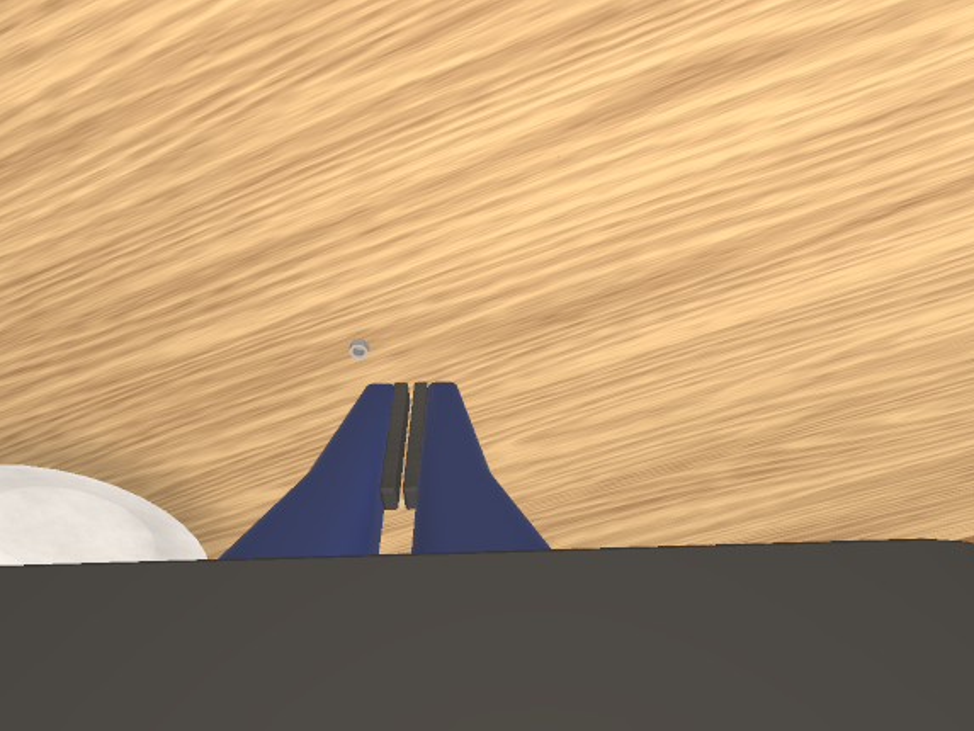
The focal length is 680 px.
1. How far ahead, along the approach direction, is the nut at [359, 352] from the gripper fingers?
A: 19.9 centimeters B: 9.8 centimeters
A
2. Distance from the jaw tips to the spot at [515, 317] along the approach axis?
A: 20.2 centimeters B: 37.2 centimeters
A
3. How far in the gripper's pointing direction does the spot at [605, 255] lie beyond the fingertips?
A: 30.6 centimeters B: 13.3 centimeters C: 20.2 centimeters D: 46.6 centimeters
C
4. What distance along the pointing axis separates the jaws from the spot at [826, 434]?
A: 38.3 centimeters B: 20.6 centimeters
B
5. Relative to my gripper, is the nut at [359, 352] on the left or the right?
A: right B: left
B
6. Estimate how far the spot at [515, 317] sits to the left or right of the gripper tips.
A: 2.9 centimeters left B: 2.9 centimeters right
B
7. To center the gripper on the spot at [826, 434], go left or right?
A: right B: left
A
